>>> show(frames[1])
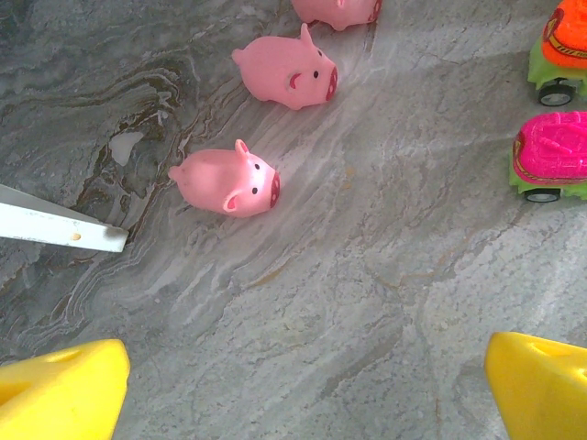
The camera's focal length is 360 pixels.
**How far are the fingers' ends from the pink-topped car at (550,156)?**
0.113 metres

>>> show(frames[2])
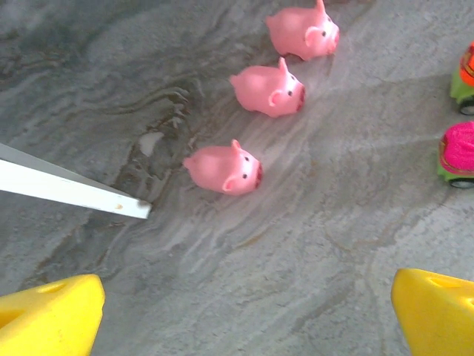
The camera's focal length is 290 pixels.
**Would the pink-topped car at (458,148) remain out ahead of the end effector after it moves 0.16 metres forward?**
No

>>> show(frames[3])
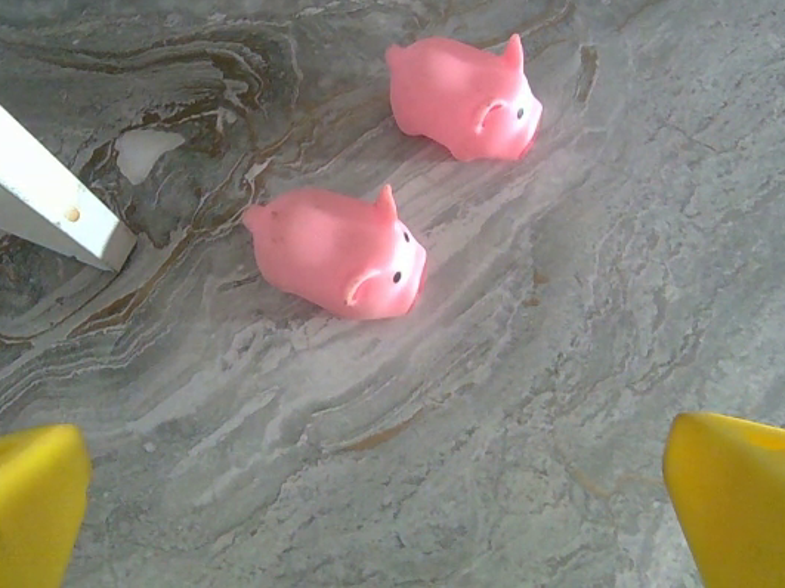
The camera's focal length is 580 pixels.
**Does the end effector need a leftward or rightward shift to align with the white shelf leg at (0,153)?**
Left

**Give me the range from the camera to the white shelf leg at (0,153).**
0.114 metres

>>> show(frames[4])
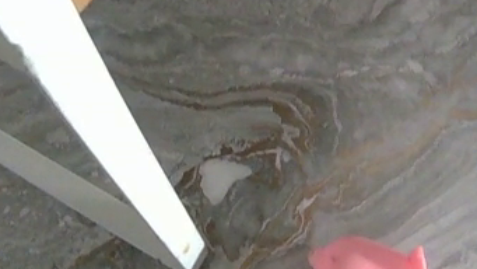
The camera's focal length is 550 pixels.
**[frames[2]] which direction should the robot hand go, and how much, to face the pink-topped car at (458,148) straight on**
0.105 metres right; 0.024 metres up

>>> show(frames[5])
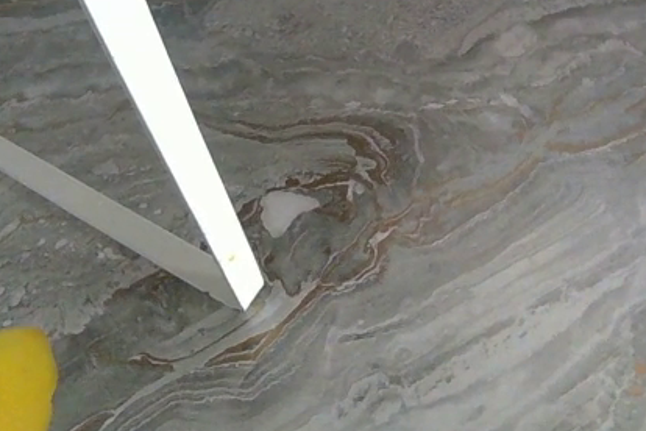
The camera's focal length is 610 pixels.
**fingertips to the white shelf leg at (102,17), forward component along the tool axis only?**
0.035 metres

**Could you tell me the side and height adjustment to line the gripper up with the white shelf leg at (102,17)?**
0.044 metres left; 0.043 metres up

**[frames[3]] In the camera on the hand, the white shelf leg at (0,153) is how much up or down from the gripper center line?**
0.037 metres up

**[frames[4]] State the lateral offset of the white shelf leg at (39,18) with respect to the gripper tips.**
0.032 metres left

